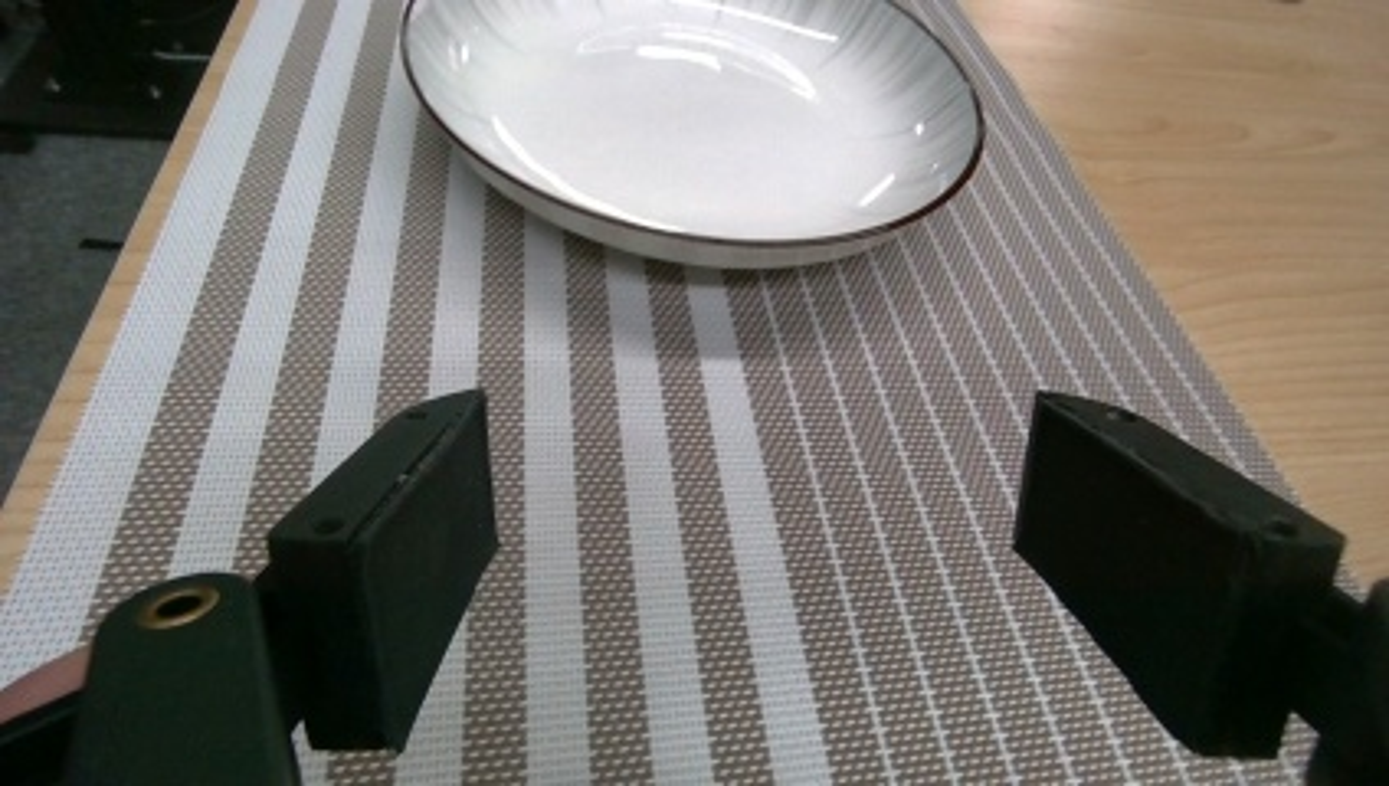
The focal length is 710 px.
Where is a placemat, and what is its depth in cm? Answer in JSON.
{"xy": [686, 542], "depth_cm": 15.8}
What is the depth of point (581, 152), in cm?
22.5
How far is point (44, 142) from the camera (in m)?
1.058
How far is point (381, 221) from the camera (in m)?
0.200
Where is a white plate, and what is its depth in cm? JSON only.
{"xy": [686, 112], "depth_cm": 24.5}
